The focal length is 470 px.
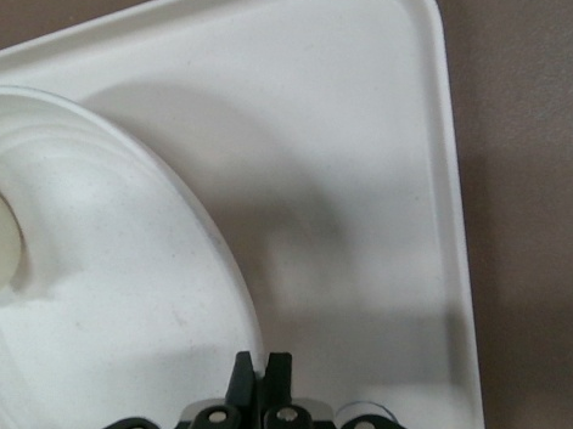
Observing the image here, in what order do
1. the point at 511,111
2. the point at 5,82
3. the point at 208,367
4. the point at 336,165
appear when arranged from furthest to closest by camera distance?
the point at 5,82 > the point at 208,367 > the point at 336,165 > the point at 511,111

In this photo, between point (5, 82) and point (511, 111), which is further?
point (5, 82)

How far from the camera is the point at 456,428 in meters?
0.16

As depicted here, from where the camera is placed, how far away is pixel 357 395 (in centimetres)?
17.4

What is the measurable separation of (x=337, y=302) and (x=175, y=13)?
12.4cm

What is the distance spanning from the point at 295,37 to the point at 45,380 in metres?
0.20

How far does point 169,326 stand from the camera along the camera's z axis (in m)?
0.20

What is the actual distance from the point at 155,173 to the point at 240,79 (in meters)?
0.05

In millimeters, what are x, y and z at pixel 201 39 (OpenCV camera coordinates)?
(-32, -67, 178)

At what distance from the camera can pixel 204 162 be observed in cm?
18.5

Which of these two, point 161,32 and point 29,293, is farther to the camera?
point 29,293

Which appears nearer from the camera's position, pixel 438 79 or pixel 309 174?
pixel 438 79

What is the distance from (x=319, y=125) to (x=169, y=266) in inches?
3.28

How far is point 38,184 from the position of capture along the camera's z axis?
203 mm

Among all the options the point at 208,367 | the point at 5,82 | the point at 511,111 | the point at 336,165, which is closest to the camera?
the point at 511,111

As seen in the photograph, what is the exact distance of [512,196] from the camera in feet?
0.48

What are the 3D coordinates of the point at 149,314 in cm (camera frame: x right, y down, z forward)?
(-5.8, 4.2, 20.1)

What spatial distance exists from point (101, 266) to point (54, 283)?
0.101ft

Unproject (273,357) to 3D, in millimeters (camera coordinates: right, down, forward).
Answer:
(-4, 47, 154)

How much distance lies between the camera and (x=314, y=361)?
17.9cm

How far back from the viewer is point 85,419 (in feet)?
0.74

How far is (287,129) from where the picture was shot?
0.558 feet

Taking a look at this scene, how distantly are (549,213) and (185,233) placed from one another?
0.13 meters
